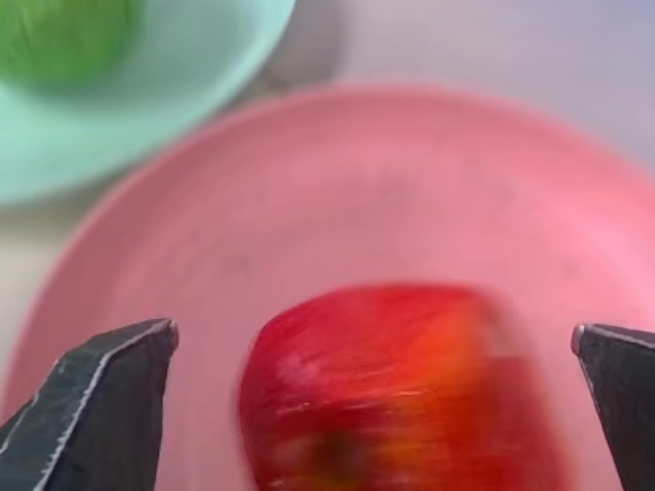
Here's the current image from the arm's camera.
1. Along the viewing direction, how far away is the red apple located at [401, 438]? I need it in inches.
3.8 in.
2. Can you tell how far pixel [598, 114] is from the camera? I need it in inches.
8.9 in.
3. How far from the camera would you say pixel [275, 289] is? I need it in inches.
7.0 in.
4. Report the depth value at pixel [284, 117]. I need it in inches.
7.5 in.
